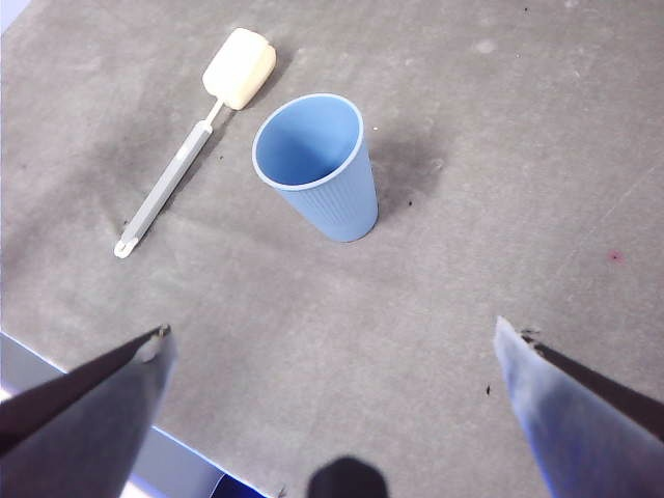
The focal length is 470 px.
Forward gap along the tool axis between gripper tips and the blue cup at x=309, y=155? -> About 0.271 m.
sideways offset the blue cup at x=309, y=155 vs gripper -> It's 0.024 m left.
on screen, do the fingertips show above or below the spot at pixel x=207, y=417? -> The fingertips appear above the spot at pixel x=207, y=417 in the image.
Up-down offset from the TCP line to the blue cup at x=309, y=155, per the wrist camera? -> 0.004 m up relative to the gripper axis.
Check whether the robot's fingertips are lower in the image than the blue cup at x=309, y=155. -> Yes.
